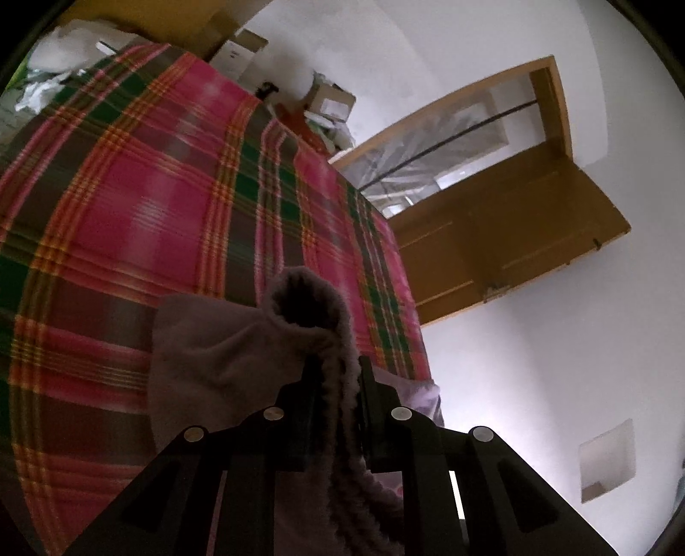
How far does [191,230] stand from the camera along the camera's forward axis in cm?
20.8

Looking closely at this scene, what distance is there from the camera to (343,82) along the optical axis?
991 mm

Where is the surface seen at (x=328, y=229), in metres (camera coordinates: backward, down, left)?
(-0.420, -0.104, 0.021)

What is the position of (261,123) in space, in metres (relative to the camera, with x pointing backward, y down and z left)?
(-0.357, -0.282, 0.132)

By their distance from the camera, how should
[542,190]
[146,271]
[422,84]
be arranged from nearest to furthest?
[146,271], [422,84], [542,190]

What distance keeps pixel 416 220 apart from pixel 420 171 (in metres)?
0.392

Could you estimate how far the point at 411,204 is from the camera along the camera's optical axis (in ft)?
6.890

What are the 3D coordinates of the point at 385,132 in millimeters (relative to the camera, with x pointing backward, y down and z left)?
(-1253, -894, -242)

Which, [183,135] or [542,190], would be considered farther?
[542,190]

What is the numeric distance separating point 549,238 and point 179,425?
68.34 inches

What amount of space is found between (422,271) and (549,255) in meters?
0.855

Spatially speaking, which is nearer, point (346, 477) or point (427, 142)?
point (346, 477)

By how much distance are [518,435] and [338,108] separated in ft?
6.539

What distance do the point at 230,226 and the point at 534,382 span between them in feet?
5.393

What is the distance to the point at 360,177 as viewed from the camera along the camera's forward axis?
6.004 ft

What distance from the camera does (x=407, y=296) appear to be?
0.613m

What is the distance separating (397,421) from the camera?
0.242ft

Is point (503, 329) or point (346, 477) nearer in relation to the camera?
point (346, 477)

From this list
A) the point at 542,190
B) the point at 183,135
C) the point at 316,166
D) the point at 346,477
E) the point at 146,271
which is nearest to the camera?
the point at 346,477

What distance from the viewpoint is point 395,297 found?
1.788ft

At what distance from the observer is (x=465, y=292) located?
4.688 feet

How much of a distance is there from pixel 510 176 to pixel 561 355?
1.281 meters

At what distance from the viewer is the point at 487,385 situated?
1.344 meters
